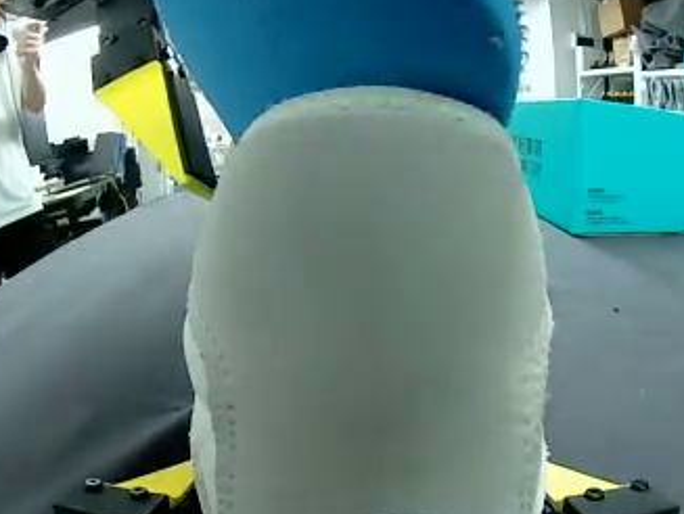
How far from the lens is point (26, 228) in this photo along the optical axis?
41.20 inches

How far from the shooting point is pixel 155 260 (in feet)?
1.419

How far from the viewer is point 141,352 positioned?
9.53 inches

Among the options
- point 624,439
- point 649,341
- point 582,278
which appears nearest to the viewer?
point 624,439

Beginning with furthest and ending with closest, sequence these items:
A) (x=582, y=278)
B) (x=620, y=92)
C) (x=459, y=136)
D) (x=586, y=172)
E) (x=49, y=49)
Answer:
1. (x=49, y=49)
2. (x=620, y=92)
3. (x=586, y=172)
4. (x=582, y=278)
5. (x=459, y=136)

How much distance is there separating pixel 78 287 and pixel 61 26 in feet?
18.706

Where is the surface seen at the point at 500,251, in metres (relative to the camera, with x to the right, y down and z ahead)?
(0.023, -0.001, 0.060)

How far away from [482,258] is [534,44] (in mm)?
5540

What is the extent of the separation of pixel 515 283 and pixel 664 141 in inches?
17.82

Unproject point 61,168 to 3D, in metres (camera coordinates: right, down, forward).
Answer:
(-3.217, -1.092, 4.249)

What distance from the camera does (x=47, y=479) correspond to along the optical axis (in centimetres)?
13.7

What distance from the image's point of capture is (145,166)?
7.049 ft

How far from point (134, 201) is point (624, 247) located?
2491mm

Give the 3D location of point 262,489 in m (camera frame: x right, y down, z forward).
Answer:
(-0.013, 0.035, 0.060)

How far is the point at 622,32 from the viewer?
11.622 feet

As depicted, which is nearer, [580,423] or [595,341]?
[580,423]

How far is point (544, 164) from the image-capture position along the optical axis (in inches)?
17.74

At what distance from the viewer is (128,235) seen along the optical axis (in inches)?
22.90

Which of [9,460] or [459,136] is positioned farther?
[9,460]

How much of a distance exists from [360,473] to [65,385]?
226mm

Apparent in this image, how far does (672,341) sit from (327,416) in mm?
234

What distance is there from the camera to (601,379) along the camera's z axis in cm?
17.6

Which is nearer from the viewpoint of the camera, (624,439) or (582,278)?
(624,439)
